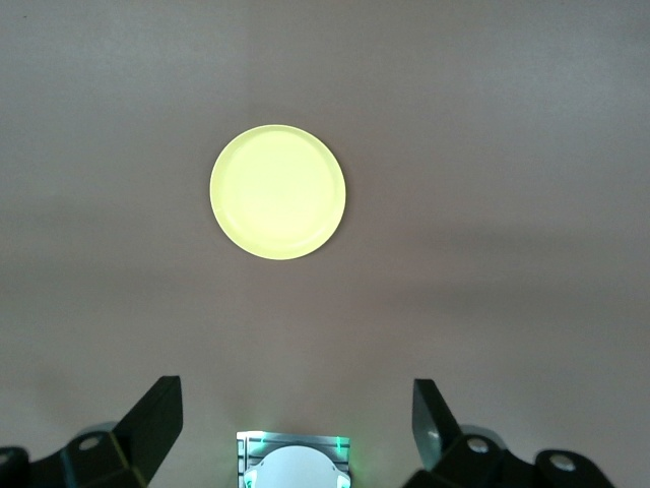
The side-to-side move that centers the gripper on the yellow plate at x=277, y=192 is 5.5 cm left.
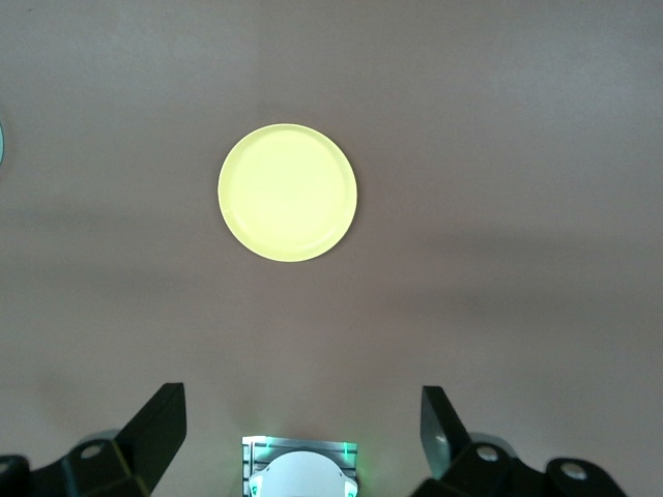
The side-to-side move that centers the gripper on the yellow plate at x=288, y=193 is 4.8 cm left.
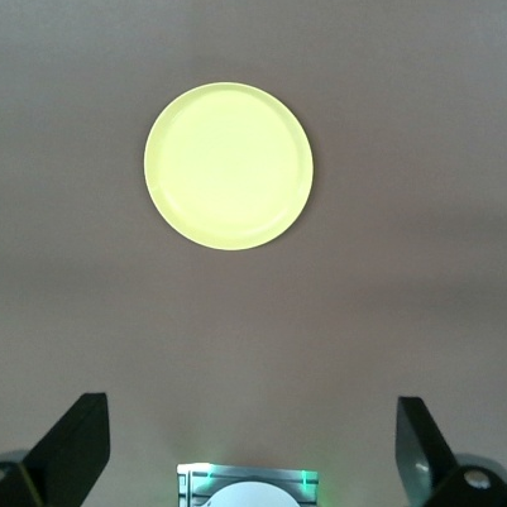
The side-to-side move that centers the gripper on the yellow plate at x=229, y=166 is 5.4 cm left.
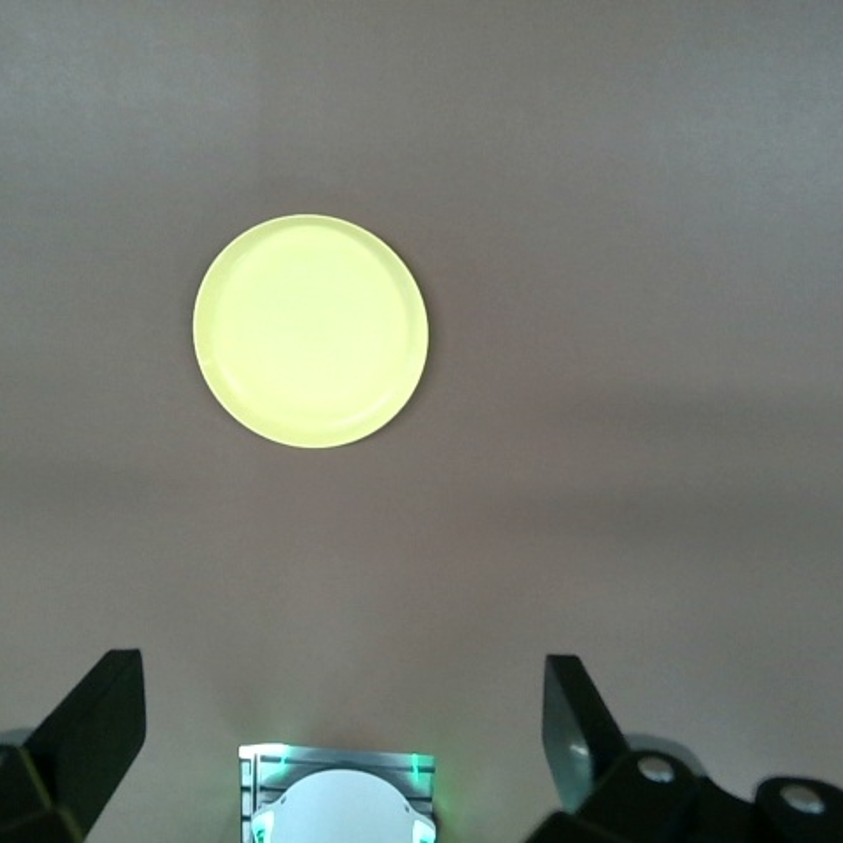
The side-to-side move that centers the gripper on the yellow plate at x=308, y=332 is 5.6 cm left.
